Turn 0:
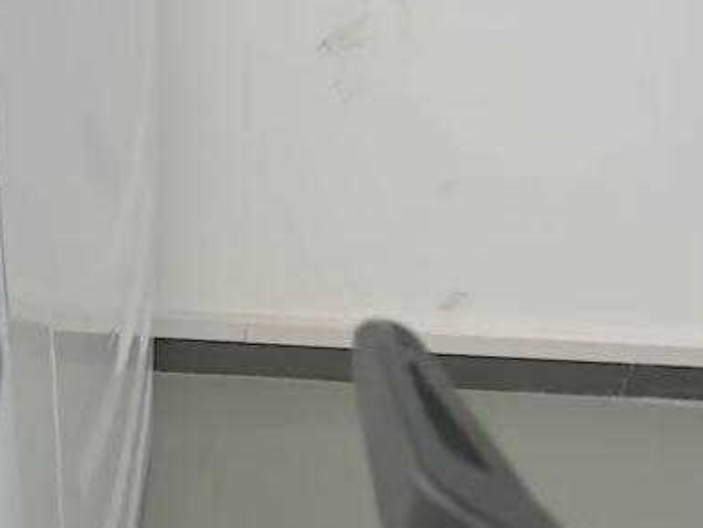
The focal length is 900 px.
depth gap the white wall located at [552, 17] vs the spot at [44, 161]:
55 cm
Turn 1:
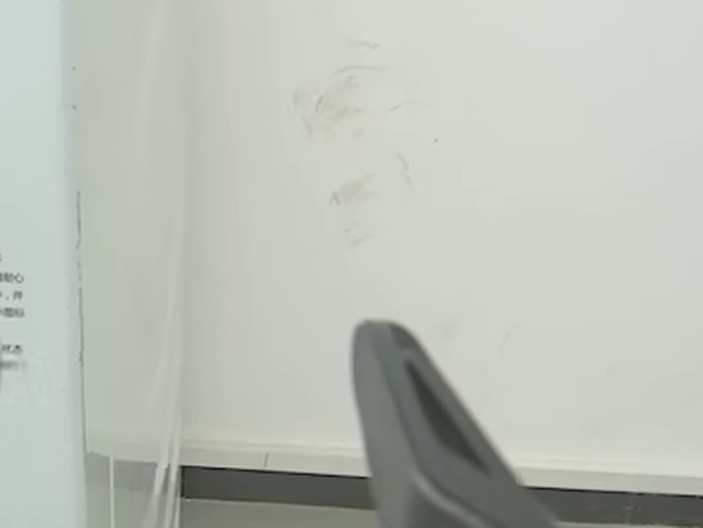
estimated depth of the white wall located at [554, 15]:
87 cm
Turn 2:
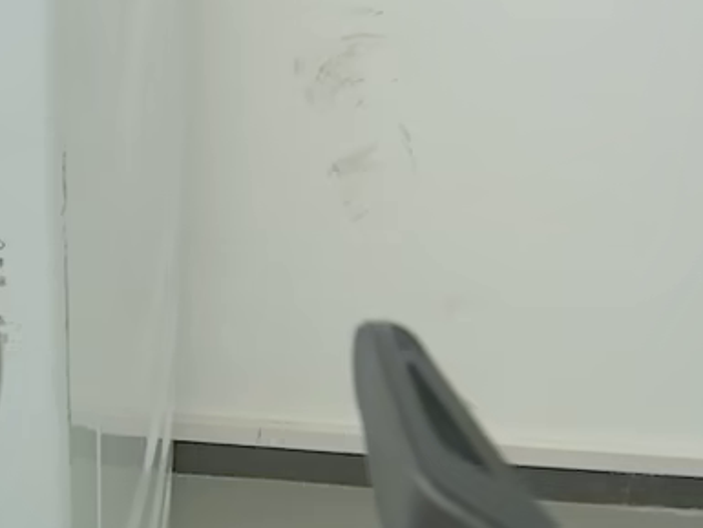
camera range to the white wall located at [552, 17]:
86 cm
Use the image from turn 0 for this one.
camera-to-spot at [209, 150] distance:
86 cm
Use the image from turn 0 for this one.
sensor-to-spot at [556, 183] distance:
90 cm
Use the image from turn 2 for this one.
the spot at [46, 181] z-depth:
26 cm
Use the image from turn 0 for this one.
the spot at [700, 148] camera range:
90 cm
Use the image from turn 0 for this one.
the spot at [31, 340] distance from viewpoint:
27 cm
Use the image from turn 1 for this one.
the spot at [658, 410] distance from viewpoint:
101 cm
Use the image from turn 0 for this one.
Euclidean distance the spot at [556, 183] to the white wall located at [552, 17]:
15 cm
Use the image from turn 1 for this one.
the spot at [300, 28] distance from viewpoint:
86 cm
